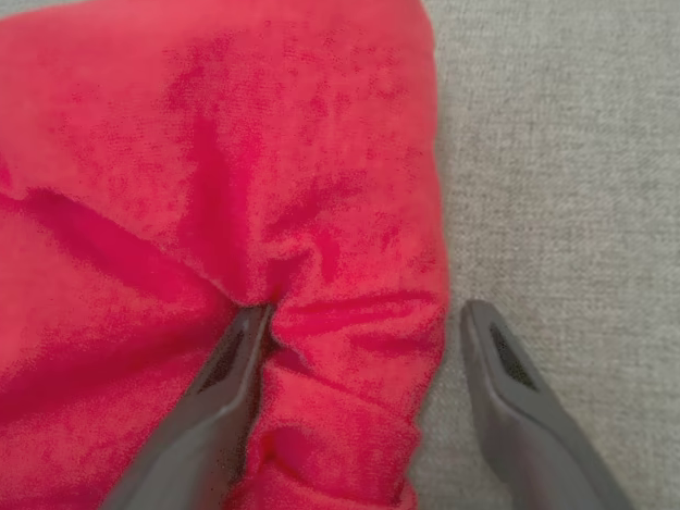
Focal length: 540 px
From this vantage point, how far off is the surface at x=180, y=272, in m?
0.106 metres.
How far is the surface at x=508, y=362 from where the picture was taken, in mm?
89 millimetres.
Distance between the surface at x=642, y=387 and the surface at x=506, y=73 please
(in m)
0.087 metres.
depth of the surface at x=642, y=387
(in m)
0.087 metres.
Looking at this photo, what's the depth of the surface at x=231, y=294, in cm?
10.3 centimetres.
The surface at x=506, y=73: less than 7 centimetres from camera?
Nope.
